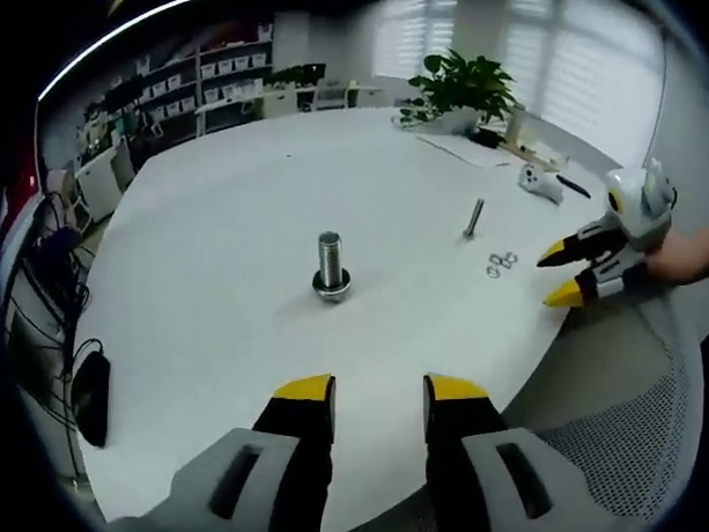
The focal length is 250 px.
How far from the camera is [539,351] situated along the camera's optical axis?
0.631 ft

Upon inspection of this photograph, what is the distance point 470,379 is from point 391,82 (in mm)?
3764

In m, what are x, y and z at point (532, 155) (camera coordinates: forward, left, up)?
(0.774, -0.760, 0.489)

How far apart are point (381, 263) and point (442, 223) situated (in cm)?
13.0

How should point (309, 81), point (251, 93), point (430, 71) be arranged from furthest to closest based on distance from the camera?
point (309, 81), point (251, 93), point (430, 71)

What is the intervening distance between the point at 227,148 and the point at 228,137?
6.86 inches

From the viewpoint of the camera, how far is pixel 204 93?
128.60 inches

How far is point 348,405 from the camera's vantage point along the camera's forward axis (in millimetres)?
168

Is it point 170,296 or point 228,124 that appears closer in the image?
point 170,296

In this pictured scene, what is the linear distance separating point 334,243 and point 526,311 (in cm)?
22.8

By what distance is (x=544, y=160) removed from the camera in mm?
763

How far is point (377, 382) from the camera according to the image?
18.2 centimetres

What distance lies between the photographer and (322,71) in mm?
2832

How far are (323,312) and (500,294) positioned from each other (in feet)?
0.659

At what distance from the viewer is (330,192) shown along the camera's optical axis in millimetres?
393

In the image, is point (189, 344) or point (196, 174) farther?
point (196, 174)

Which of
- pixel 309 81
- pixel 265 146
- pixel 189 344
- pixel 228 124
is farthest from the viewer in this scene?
pixel 228 124

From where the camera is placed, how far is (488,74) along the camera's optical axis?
1.994 ft

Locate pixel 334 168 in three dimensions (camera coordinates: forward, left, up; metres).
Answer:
(0.468, 0.042, 0.197)

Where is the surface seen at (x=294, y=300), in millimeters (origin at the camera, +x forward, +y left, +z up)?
(239, 61, -34)

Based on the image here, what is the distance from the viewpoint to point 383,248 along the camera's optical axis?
0.297 m

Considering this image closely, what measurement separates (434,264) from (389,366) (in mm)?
140

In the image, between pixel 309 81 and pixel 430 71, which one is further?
pixel 309 81
